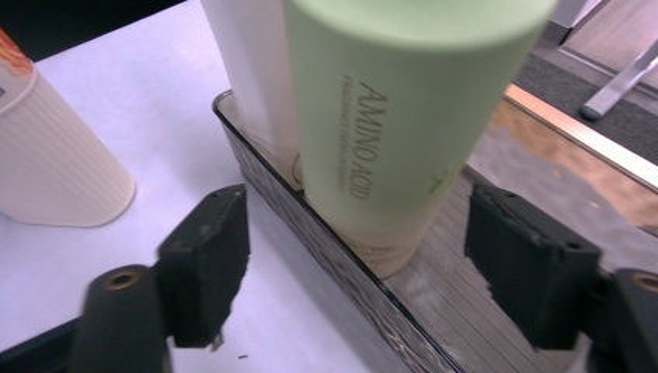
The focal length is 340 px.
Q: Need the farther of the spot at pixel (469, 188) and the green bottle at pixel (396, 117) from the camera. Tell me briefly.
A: I'd go with the spot at pixel (469, 188).
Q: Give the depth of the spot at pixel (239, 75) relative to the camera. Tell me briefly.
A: Roughly 17 centimeters.
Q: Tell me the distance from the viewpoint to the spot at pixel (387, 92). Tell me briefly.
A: 9 centimeters.
